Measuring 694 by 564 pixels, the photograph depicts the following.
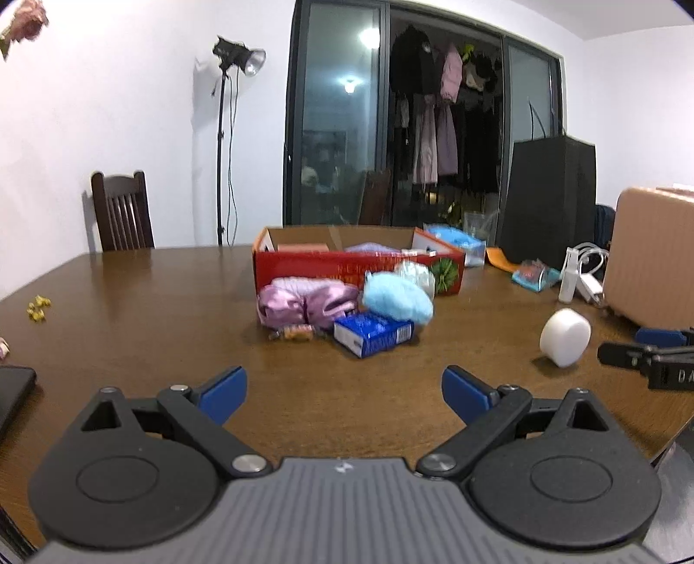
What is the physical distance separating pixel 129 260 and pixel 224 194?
52.74 inches

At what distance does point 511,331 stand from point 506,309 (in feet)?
0.27

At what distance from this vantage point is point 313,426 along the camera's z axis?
0.23m

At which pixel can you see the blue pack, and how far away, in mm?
(373, 334), 317 mm

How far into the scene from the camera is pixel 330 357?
12.61 inches

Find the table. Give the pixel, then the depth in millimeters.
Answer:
(130,312), 387 millimeters

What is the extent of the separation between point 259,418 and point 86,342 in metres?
0.26

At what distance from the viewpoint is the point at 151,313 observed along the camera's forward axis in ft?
1.28

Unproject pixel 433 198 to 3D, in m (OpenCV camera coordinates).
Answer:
(1.043, -1.082, 3.639)

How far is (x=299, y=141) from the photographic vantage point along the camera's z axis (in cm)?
193.4

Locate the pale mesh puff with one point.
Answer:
(416,273)

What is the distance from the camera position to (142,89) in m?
0.94

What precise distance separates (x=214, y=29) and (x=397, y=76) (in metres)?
1.66

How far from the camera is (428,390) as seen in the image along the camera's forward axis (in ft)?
0.89

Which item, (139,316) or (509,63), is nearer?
(139,316)

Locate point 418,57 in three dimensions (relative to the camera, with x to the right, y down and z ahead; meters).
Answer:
(0.629, -1.999, 2.216)

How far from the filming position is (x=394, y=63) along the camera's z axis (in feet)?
7.84

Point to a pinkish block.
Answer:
(302,247)

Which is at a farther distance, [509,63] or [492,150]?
[492,150]

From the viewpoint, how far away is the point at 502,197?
90.65 inches

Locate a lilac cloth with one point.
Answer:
(369, 247)

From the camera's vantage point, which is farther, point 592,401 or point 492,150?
point 492,150

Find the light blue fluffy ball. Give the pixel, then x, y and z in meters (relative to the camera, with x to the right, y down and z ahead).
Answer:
[396, 299], at (0.053, 0.009, 0.334)
